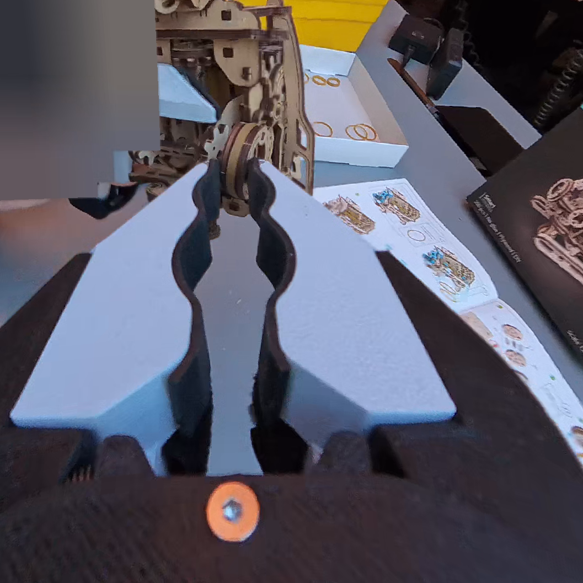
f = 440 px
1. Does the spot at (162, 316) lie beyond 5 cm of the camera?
Yes.
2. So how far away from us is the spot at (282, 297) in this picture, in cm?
8.6 cm.
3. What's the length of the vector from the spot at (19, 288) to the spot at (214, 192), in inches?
9.2 in.
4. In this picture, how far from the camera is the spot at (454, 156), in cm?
55.7 cm.
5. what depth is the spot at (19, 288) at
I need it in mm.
288 mm.
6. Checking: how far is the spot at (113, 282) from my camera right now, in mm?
85 mm.
